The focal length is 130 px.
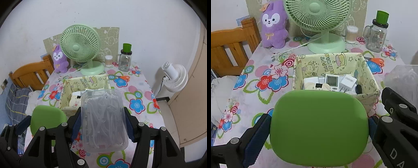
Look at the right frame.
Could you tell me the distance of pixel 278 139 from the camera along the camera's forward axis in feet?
0.325

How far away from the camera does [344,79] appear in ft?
1.196

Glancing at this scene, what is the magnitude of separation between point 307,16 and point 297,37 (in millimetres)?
267

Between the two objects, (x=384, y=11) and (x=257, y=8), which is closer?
(x=384, y=11)

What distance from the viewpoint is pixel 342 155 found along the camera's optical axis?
0.306 feet

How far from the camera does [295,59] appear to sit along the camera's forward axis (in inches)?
13.11

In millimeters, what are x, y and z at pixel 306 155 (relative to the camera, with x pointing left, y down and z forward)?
(8, 61, 94)

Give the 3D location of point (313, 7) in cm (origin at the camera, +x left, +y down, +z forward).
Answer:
(0.4, -22.2, 31.6)

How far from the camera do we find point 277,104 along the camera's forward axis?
0.115 m

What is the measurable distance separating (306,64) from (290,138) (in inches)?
11.19

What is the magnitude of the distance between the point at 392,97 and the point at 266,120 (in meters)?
0.116

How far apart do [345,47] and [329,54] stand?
0.226 meters

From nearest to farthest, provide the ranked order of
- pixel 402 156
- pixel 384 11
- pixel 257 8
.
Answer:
pixel 402 156 < pixel 384 11 < pixel 257 8

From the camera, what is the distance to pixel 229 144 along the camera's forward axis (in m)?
0.065

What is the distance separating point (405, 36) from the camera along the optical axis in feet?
1.859

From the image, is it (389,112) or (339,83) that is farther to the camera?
(339,83)

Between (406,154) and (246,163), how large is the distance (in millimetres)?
93

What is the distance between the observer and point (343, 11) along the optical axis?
0.330 m

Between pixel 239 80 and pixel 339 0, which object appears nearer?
pixel 339 0

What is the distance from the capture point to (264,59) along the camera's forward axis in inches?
19.84

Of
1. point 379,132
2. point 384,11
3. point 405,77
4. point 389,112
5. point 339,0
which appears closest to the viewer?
point 379,132

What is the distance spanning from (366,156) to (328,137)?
0.228 m

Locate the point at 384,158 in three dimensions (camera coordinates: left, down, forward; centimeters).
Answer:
(-4.1, 4.4, 5.5)
